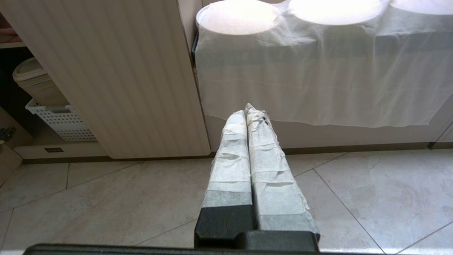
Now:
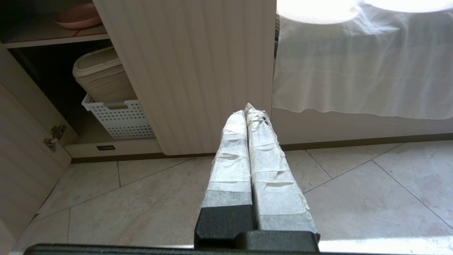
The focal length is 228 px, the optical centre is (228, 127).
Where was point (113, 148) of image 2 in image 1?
[61, 150]
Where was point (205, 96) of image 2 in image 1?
[135, 103]
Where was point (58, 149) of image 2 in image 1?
[5, 151]
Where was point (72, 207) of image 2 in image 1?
[16, 208]
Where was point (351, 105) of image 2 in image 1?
[282, 114]
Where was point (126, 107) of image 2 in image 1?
[69, 111]
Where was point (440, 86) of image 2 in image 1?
[367, 98]
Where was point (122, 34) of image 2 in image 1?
[38, 43]
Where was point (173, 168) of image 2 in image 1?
[120, 171]
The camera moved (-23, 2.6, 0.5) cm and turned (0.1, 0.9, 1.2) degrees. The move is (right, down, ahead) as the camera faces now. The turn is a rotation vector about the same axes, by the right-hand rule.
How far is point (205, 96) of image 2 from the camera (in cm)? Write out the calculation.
Same point in image 1: (135, 103)
Lens distortion: small
Without the rotation = (135, 103) rotated by (-0.1, -0.9, -1.2) degrees = (130, 105)
Parallax in x = 130 − 205 = -75 px
Pixels from centre = 130 − 228 = -98 px
Depth = (focal length × move right − pixels from centre × move ahead) ÷ parallax = (228 × (-23) − (-98) × 0.5) ÷ (-75) = (-5244 − (-49)) ÷ (-75) = -5195 ÷ (-75) = 69.3 cm
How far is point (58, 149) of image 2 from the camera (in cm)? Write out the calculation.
Same point in image 1: (5, 151)
Lens distortion: small
Without the rotation = (5, 151) rotated by (-0.1, -0.9, -1.2) degrees = (-2, 157)
Parallax in x = -2 − 58 = -60 px
Pixels from centre = -2 − 228 = -230 px
Depth = (focal length × move right − pixels from centre × move ahead) ÷ parallax = (228 × (-23) − (-230) × 0.5) ÷ (-60) = (-5244 − (-115)) ÷ (-60) = -5129 ÷ (-60) = 85.5 cm
